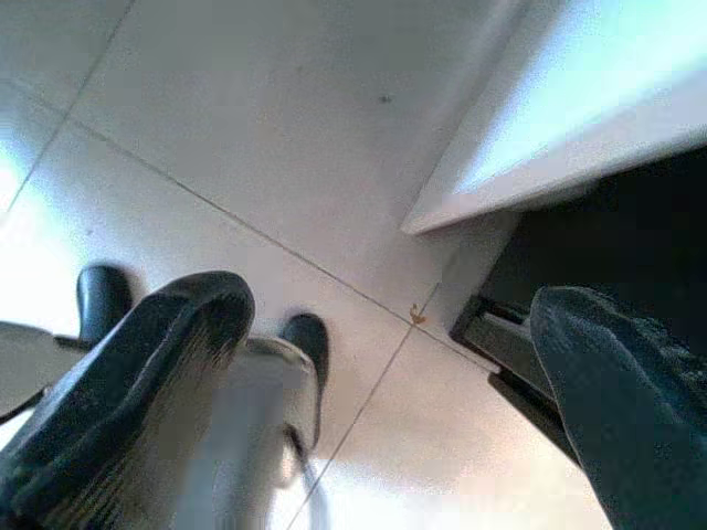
Out of pixel (x=503, y=20) and pixel (x=613, y=488), which is closer in? Answer in JSON.
Answer:
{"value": "pixel (x=613, y=488)"}
How far does pixel (x=7, y=199) lie from the point of view of this shot? (in cm) No need to be exact. Answer in JSON.
Answer:
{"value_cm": 63}
Determine the distance from pixel (x=643, y=459) to pixel (x=613, y=488). (in cm) No need to be exact. Answer in JSON.
Answer:
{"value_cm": 1}
